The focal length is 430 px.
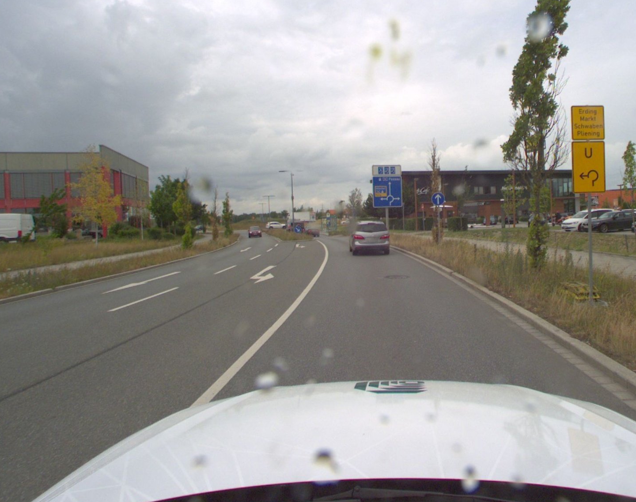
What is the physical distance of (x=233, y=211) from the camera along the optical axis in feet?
190

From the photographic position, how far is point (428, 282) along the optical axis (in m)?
10.4

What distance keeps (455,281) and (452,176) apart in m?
67.7

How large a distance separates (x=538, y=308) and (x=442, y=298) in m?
2.11

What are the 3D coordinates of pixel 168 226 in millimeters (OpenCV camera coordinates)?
(-21913, -3807, 69395)

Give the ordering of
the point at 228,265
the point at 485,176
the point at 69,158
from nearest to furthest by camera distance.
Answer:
the point at 228,265, the point at 69,158, the point at 485,176

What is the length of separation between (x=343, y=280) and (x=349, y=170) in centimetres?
2534

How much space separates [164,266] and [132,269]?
244 centimetres

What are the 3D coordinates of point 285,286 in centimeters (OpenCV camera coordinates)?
(-69, 83, 1080)

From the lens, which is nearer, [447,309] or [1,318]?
[447,309]

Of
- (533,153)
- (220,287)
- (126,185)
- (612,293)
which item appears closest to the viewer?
(612,293)

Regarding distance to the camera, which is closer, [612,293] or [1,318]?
[612,293]

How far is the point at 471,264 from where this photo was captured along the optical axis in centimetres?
1127

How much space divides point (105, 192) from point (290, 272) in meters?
22.7

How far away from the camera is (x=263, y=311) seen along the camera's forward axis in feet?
25.8

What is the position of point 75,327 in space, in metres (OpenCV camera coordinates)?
(-3.75, 1.17, 7.64)

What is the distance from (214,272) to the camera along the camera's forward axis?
51.7 feet

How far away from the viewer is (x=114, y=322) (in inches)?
308

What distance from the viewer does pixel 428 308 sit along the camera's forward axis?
24.3ft

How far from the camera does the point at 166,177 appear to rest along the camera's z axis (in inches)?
2297

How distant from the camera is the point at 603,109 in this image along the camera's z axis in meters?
6.55

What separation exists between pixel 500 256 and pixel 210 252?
73.0 feet

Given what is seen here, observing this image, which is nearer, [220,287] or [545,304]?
[545,304]
